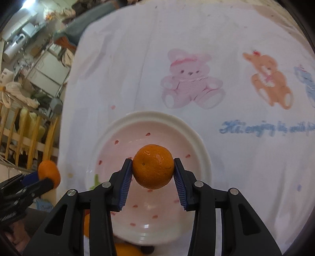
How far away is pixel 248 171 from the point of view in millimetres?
113

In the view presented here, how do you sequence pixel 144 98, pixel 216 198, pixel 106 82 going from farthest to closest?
pixel 106 82 → pixel 144 98 → pixel 216 198

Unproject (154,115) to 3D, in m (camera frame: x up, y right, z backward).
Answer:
(0.023, 0.003, -0.177)

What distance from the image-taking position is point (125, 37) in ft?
1.002

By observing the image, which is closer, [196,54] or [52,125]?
[196,54]

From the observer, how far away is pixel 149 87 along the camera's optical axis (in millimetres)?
216

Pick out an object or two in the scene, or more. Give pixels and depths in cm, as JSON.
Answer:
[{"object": "pink plate", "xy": [198, 138], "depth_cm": 14.2}]

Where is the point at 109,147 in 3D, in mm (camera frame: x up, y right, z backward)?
(-29, -76, -202)

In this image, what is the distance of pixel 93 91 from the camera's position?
26.7cm

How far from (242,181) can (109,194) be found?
0.494 ft

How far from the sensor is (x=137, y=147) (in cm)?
19.4

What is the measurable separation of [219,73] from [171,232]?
10.01 inches

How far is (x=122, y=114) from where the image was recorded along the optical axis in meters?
0.218

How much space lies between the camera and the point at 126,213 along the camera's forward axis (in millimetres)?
159

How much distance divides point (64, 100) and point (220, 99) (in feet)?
1.363

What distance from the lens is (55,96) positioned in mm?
1684

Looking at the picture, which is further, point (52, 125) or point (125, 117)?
point (52, 125)

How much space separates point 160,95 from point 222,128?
114 millimetres
